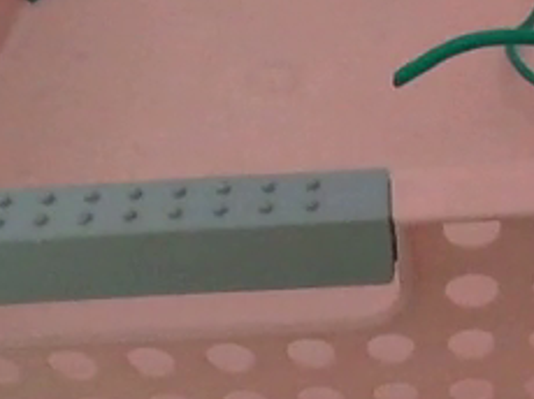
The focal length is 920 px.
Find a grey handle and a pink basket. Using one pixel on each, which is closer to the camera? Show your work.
Grey handle: at (121, 233), depth ≈ 12.6 cm
Pink basket: at (244, 365), depth ≈ 16.1 cm
Comparison: 12.6 < 16.1
Answer: grey handle
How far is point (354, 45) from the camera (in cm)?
29.4
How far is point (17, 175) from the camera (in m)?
0.262
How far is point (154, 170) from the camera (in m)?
0.259
